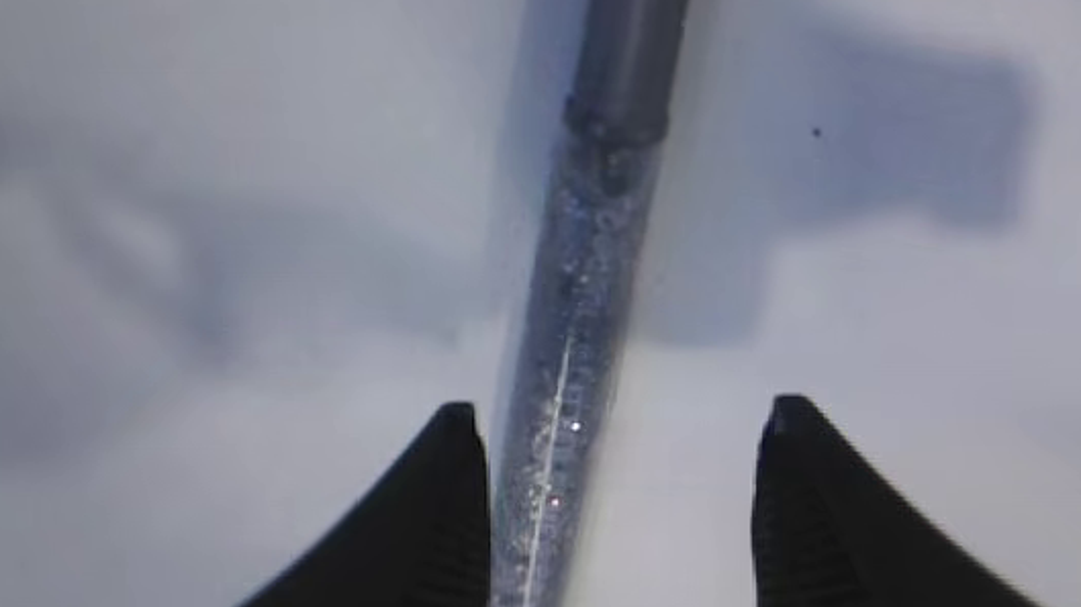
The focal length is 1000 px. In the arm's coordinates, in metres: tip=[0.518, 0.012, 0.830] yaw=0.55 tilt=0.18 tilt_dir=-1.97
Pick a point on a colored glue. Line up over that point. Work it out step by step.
Colored glue: at (589, 307)
Where the gripper would land: (640, 283)
Error right in the image: about -0.008 m
Error up in the image: about -0.003 m
Image right, in the arm's axes = (cos(yaw), sin(yaw)) = (cos(0.55), sin(0.55)) = (0.853, 0.523)
Image up, in the arm's axes = (-sin(yaw), cos(yaw)) = (-0.523, 0.853)
Move = error right * image right + error up * image up = -0.008 * (0.853, 0.523) + (-0.003) * (-0.523, 0.853) = (-0.005, -0.007) m
Target = tip + move = (0.518, 0.012) + (-0.005, -0.007) = (0.513, 0.005) m
Length of the move = sqrt((-0.005)^2 + (-0.007)^2) = 0.009 m
Lined up before moving (within 0.02 m)? 0.009 < 0.02, so yes
